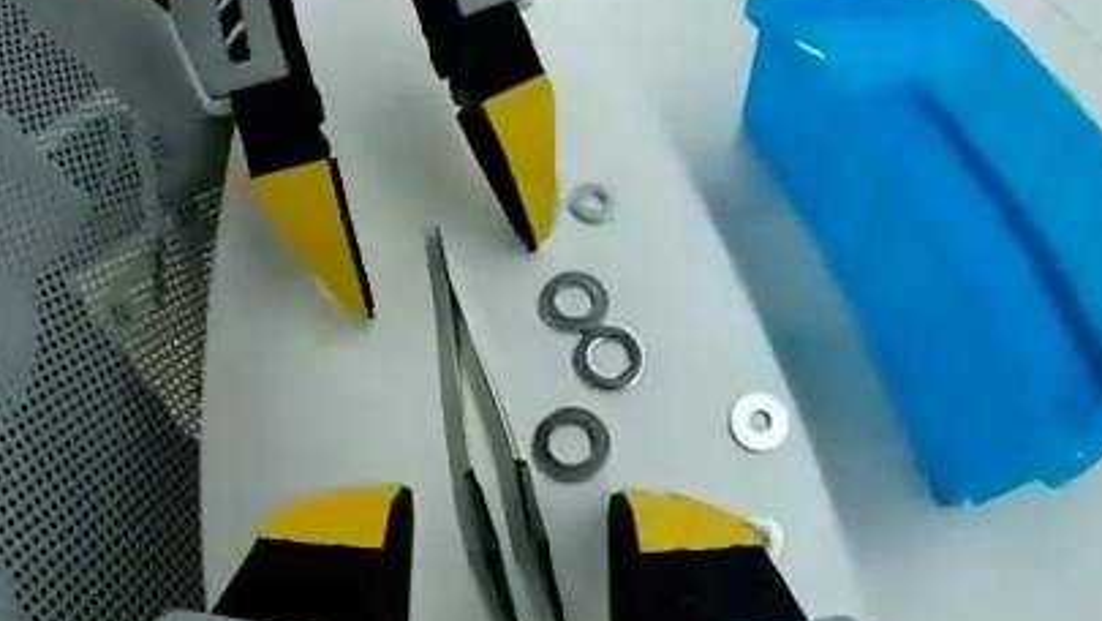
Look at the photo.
### Would the washer at pixel column 570, row 418 go between two walls 3 cm apart?
Yes

### which is nearer, the thin metal tweezers or the blue plastic container
Reply in plain English.
Of the thin metal tweezers and the blue plastic container, the camera is closer to the thin metal tweezers.

### How far is the thin metal tweezers at pixel column 461, row 355 to the blue plastic container at pixel column 896, row 69, in cm? Reply in plain English.
Measured point to point, the thin metal tweezers at pixel column 461, row 355 and the blue plastic container at pixel column 896, row 69 are 20.5 cm apart.

